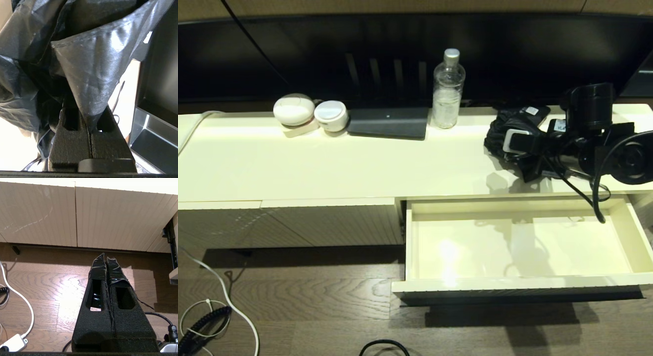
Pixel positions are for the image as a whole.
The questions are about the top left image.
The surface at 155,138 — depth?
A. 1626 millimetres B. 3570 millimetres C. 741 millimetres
C
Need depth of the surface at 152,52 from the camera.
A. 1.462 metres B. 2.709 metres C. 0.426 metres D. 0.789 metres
C
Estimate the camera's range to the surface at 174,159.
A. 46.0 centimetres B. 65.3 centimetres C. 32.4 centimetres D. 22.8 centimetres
B
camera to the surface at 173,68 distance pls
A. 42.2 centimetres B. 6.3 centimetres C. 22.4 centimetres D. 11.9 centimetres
A
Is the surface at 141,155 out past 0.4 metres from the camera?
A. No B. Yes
B
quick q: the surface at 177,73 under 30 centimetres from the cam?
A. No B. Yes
A
